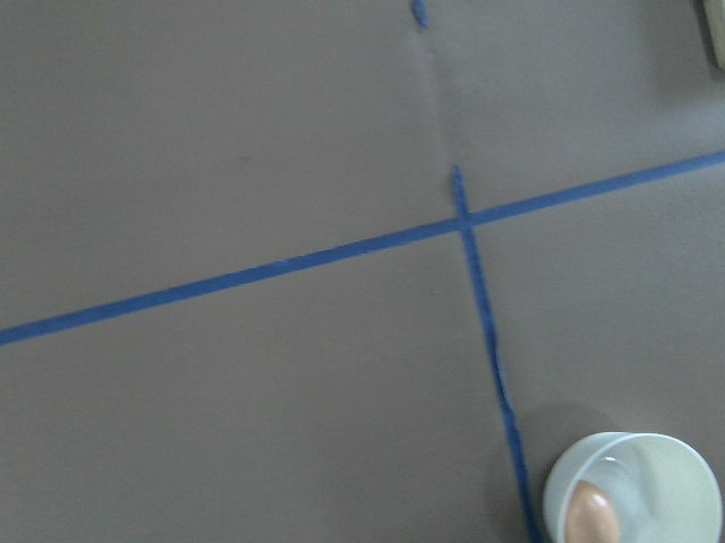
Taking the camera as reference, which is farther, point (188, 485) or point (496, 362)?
point (496, 362)

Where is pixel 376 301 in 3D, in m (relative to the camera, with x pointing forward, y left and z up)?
(0.377, -0.010, -0.019)

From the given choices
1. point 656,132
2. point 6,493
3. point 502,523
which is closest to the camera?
point 6,493

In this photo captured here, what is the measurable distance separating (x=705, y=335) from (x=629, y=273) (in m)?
0.083

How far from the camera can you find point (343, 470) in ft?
1.214

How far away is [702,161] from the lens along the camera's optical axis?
42.1 centimetres

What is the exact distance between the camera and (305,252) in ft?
1.212

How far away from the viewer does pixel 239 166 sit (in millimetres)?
364

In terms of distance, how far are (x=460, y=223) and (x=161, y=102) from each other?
22.5 cm

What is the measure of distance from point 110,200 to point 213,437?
173 millimetres

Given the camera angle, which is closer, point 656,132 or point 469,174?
point 469,174

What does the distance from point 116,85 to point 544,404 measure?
0.379 m

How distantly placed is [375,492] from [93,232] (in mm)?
262

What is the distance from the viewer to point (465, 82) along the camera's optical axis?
391 millimetres

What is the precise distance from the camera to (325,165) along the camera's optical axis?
37.3cm

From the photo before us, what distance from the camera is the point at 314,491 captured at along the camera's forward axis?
36.6 centimetres

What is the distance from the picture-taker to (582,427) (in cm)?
40.1

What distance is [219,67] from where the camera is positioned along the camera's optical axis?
36.3 cm

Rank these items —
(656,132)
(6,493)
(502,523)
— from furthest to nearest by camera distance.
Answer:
(656,132) → (502,523) → (6,493)

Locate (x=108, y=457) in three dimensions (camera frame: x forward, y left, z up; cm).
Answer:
(34.5, 16.7, -12.0)

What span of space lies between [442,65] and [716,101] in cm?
23.1

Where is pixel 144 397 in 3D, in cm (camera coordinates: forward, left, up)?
(35.0, 14.5, -8.2)

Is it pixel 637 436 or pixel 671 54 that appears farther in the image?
pixel 671 54
